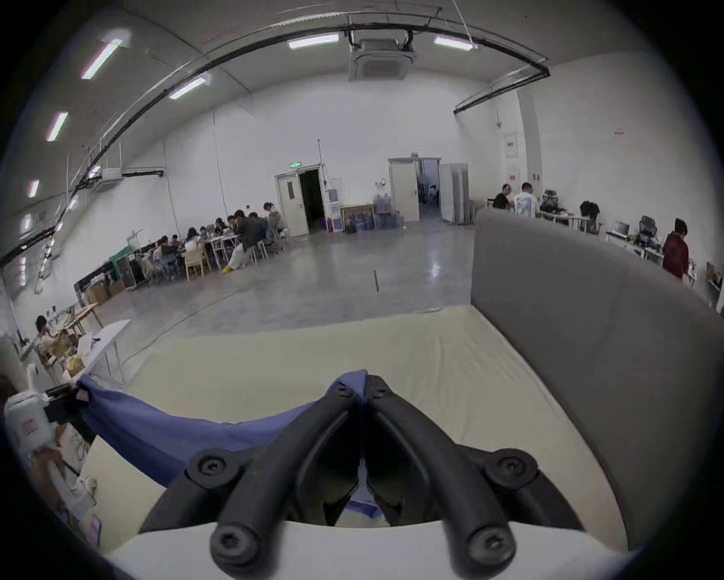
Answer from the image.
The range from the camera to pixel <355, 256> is four hundred centimetres.
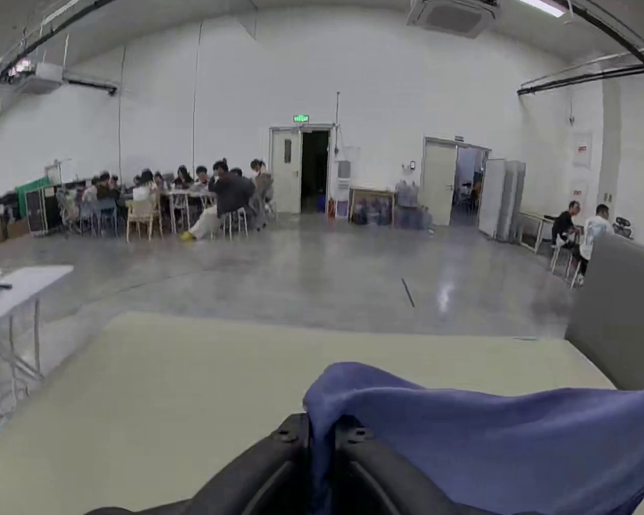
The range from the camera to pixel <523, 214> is five hundred fifty-two centimetres.
